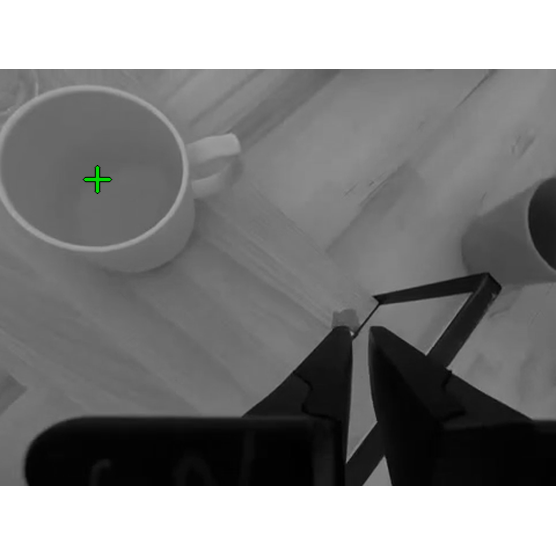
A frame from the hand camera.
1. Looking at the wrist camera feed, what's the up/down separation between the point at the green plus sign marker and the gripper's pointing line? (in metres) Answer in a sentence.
I'd say 0.034 m up.
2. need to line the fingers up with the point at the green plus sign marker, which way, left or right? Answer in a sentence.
It's left for the point at the green plus sign marker.
